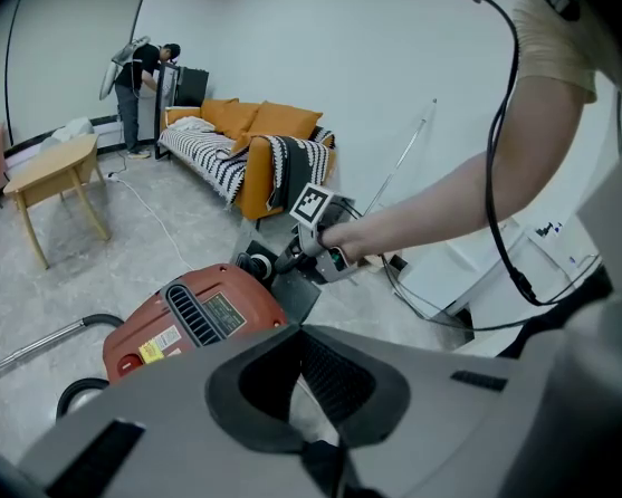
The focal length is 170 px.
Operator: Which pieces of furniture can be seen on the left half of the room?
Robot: A table and a sofa
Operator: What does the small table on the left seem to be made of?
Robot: Light-coloured wood
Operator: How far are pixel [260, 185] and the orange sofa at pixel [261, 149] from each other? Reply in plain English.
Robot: Estimated: 0.170 metres.
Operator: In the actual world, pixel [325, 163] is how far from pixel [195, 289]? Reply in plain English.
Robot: They're about 1.023 metres apart.
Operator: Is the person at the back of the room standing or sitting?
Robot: The person is standing, leaning forward a little.
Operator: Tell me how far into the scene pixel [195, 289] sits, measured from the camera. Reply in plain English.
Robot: It's roughly 0.210 metres from the lens.
